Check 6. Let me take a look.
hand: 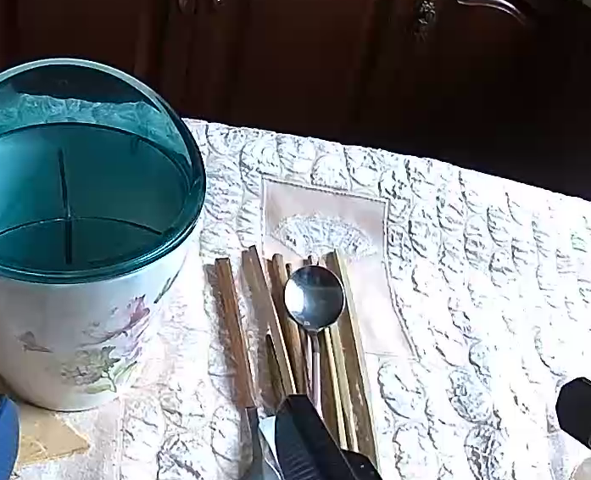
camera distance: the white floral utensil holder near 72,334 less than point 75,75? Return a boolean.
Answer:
true
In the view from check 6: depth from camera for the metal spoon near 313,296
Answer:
roughly 32.9 cm
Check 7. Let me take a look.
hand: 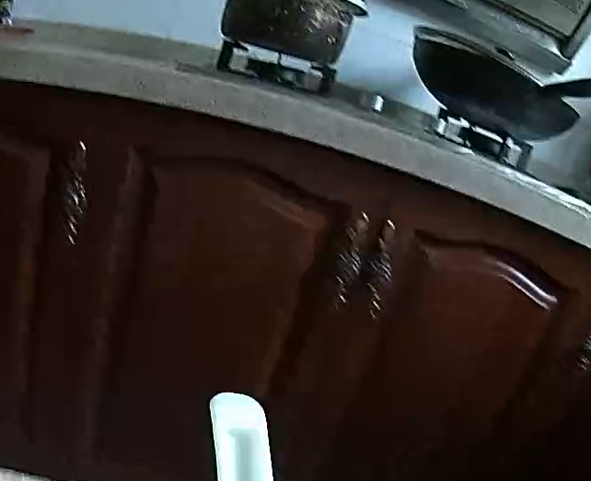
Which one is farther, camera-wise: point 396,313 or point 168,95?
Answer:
point 396,313
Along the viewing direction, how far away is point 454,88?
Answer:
roughly 96.2 cm
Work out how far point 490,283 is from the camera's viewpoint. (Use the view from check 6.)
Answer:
roughly 42.6 cm
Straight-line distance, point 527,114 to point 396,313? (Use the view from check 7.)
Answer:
roughly 42.6 cm
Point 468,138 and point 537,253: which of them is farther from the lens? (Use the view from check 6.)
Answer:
point 468,138
